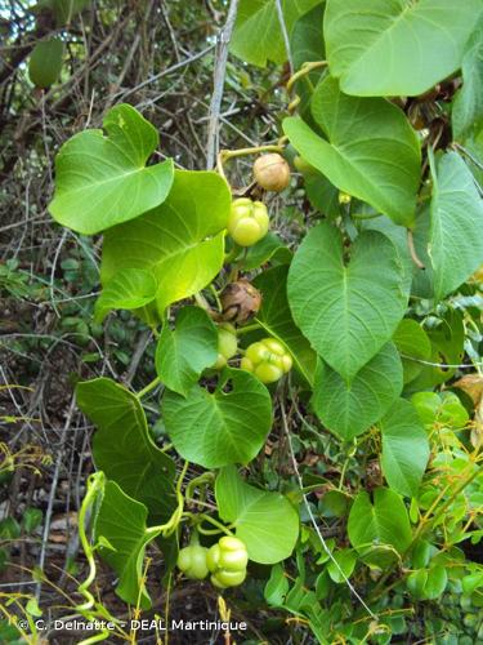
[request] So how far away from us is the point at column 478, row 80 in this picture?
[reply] 53.4 centimeters.
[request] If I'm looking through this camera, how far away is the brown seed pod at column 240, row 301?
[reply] 52.9 centimeters.
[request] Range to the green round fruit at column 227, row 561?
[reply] 51.6 centimeters.
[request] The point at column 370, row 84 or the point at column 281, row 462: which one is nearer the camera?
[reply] The point at column 370, row 84.
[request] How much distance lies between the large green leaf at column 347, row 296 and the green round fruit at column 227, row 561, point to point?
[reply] 14.2 centimeters.
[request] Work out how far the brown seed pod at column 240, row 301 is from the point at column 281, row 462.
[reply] 16.1 centimeters.
